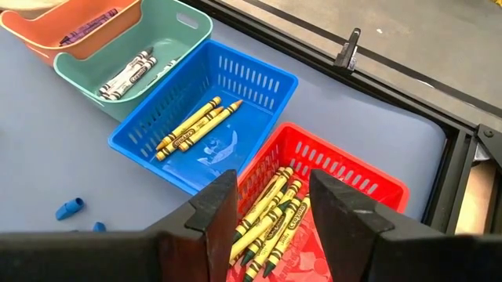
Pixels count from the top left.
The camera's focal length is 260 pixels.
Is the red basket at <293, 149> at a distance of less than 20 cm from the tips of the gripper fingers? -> yes
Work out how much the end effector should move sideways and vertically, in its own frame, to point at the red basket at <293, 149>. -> right 3.0 cm, down 3.5 cm
